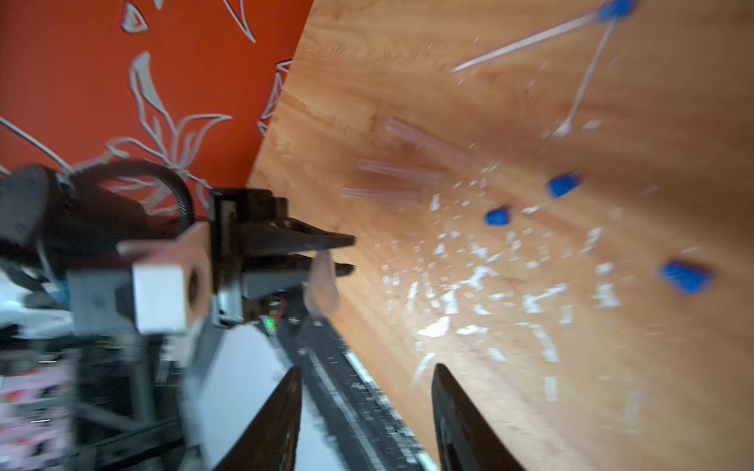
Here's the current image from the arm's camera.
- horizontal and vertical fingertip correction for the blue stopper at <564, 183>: right: 7.0 in, up: 0.6 in
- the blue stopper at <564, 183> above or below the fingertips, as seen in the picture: above
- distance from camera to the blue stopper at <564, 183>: 9.5 in
